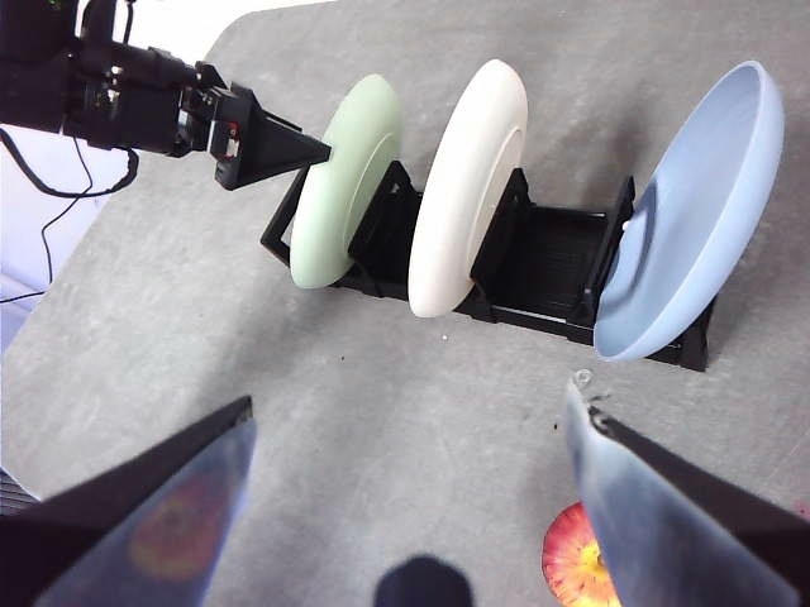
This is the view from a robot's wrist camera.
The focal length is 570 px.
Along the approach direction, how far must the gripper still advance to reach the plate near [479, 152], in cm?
24.9cm
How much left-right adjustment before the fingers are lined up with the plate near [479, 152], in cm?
4.0cm right
